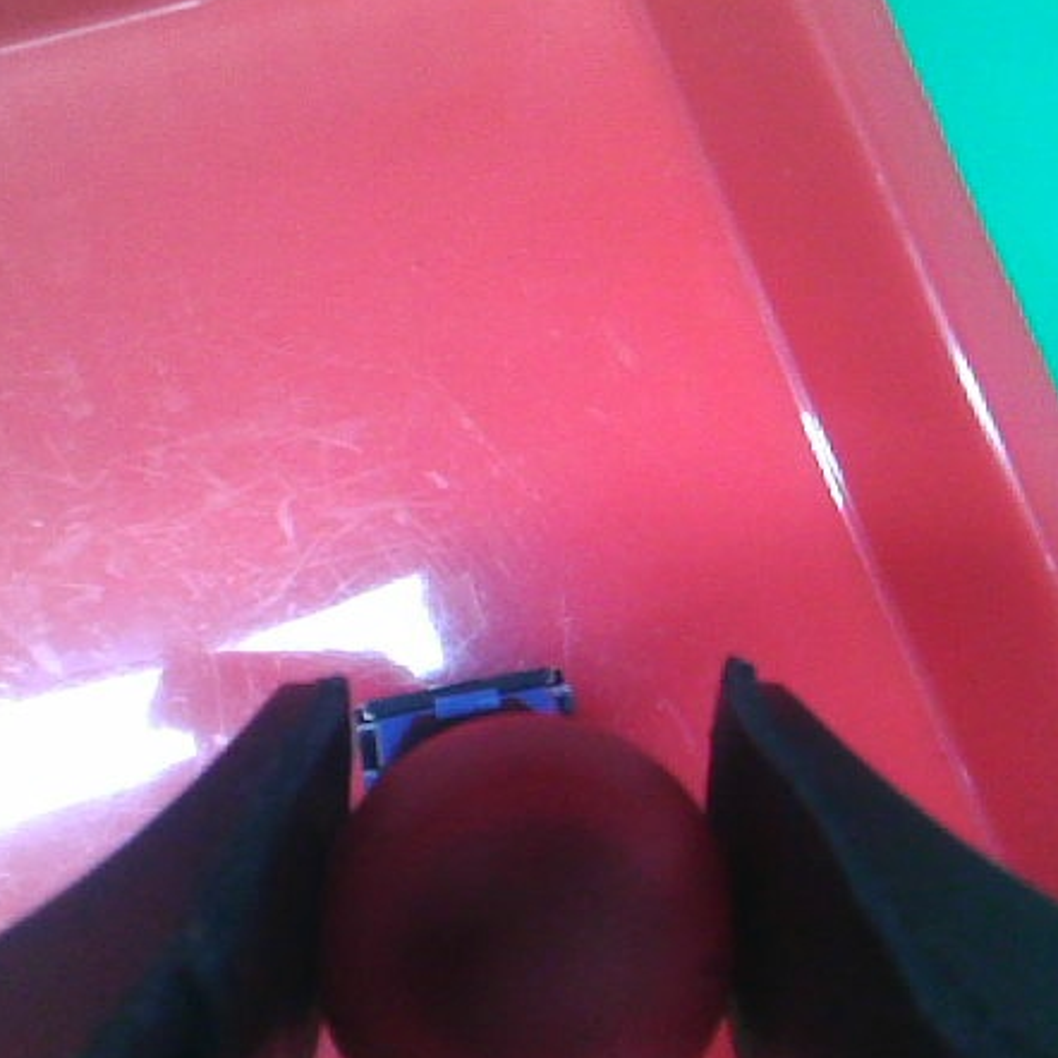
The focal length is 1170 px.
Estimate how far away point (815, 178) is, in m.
0.179
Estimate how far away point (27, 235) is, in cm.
17.7
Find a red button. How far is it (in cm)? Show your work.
Pixel: (532, 913)
Edges: (326, 916), (728, 916)
Size in pixels = 728 - 326 = 402 px
Actual size ≈ 3.6 cm
Depth = focal length · actual size / size in pixels = 1170 · 3.6 / 402 = 10.5 cm
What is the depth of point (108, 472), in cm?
17.3
